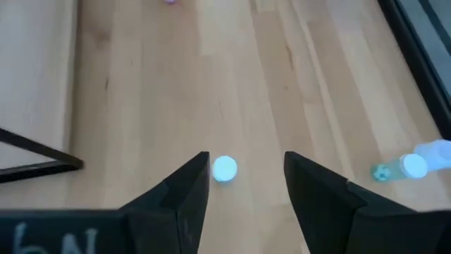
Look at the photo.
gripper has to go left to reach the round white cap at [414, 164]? no
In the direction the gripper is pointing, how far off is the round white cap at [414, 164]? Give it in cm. 12.4 centimeters
